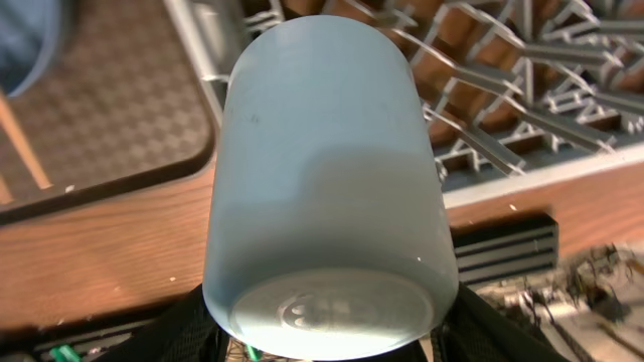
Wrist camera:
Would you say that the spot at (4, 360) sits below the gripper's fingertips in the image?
Yes.

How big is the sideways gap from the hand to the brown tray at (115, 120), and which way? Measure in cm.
I'd say 17.9 cm to the left.

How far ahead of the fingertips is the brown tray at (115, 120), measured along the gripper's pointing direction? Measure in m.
Something like 0.205 m.

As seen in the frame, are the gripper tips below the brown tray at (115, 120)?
Yes.

